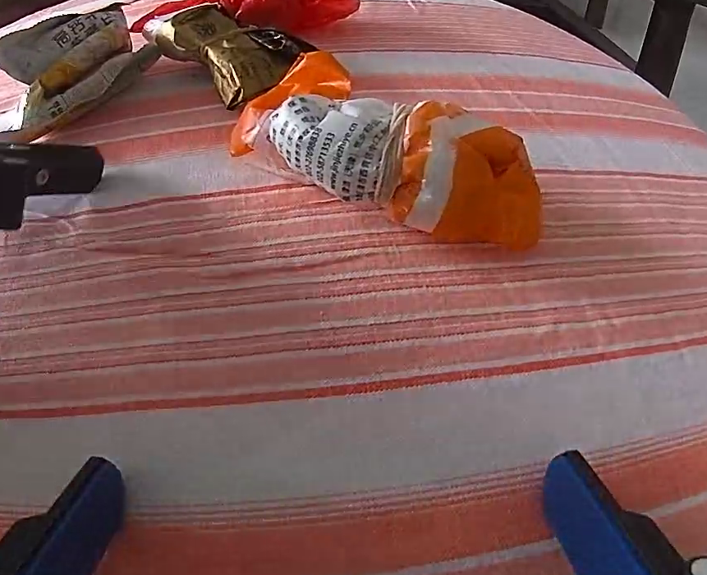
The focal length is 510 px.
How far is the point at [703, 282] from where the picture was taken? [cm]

That's 15.1 cm.

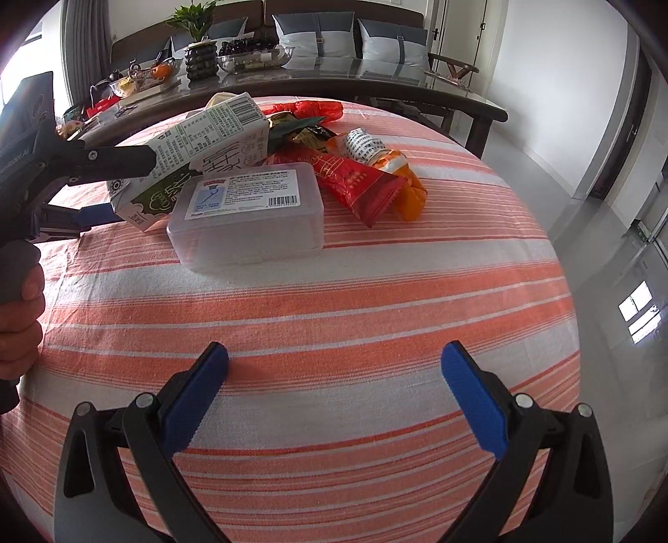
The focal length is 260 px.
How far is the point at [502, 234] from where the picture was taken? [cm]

That's 18.3 cm.

